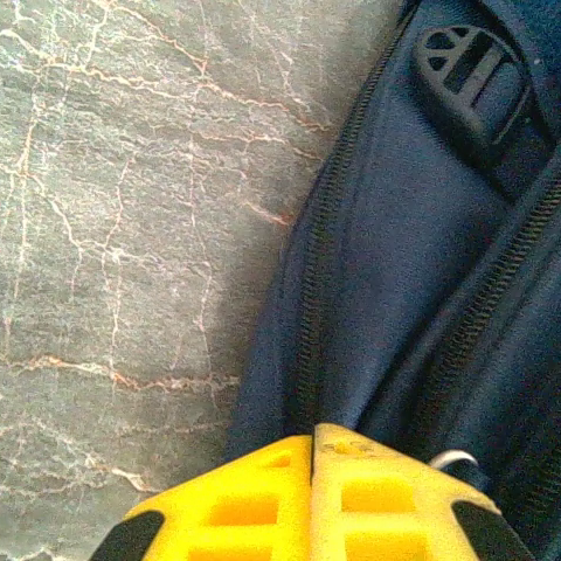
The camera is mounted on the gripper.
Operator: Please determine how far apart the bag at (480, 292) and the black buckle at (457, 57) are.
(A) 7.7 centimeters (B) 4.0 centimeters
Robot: A
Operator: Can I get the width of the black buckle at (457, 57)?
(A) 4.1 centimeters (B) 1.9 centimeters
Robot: A
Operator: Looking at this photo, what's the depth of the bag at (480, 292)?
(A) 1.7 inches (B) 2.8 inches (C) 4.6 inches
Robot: C
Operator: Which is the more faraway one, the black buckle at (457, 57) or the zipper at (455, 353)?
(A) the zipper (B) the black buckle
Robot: B
